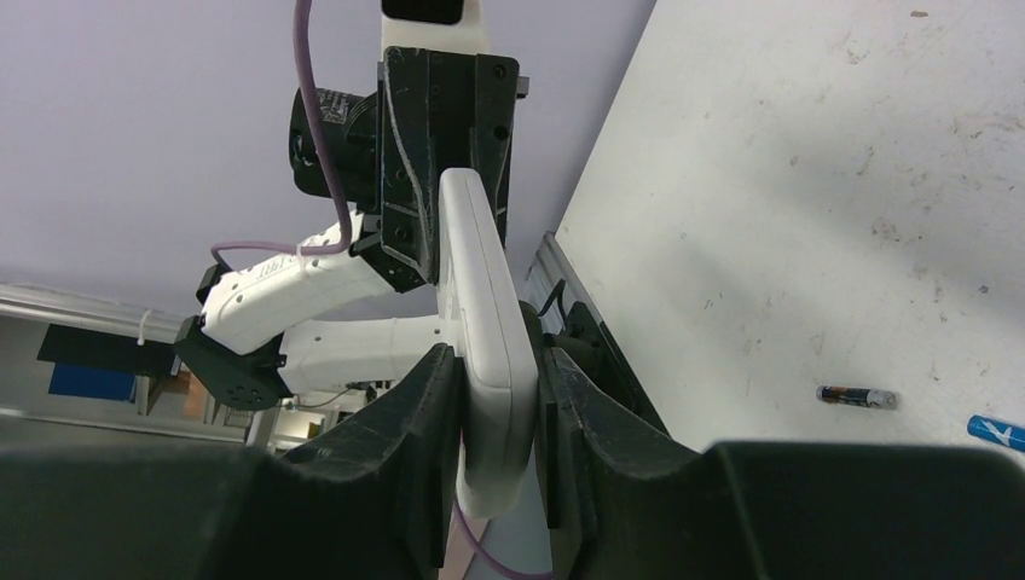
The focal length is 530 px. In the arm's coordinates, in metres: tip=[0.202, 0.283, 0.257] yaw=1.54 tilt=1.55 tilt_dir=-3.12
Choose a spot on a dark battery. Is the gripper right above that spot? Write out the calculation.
Dark battery: at (863, 398)
Going straight down, the gripper lands: right of the image
Gap right in the image ≈ -0.053 m
Gap up in the image ≈ 0.052 m
Image right, in the arm's axes = (cos(yaw), sin(yaw)) = (cos(1.54), sin(1.54)) = (0.031, 1.000)
Image up, in the arm's axes = (-sin(yaw), cos(yaw)) = (-1.000, 0.031)
Move = gap right × image right + gap up × image up = -0.053 × (0.031, 1.000) + 0.052 × (-1.000, 0.031) = (-0.054, -0.051) m
Goal = tip + move = (0.202, 0.283) + (-0.054, -0.051) = (0.148, 0.232) m
Length of the move = √((-0.054)² + (-0.051)²) = 0.074 m
Lined up (within 0.02 m)? 0.074 ≥ 0.02, so no
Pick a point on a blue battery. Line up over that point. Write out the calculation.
Blue battery: at (991, 429)
Going straight down, the gripper lands: right of the image
Gap right in the image ≈ -0.003 m
Gap up in the image ≈ 0.016 m
Image right, in the arm's axes = (cos(yaw), sin(yaw)) = (cos(1.54), sin(1.54)) = (0.031, 1.000)
Image up, in the arm's axes = (-sin(yaw), cos(yaw)) = (-1.000, 0.031)
Move = gap right × image right + gap up × image up = -0.003 × (0.031, 1.000) + 0.016 × (-1.000, 0.031) = (-0.016, -0.003) m
Goal = tip + move = (0.202, 0.283) + (-0.016, -0.003) = (0.186, 0.280) m
Length of the move = √((-0.016)² + (-0.003)²) = 0.016 m
Lined up before moving (within 0.02 m)? 0.016 < 0.02, so yes
